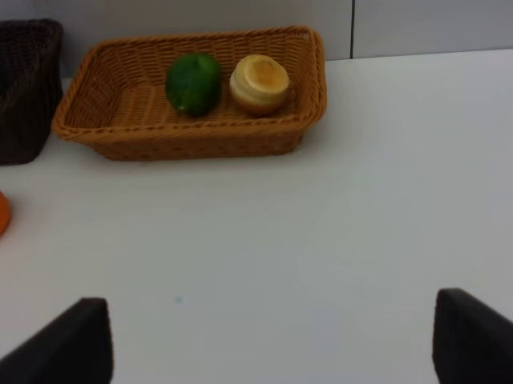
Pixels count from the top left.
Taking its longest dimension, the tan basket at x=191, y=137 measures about 29 centimetres.
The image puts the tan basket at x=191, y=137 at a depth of 49 centimetres.
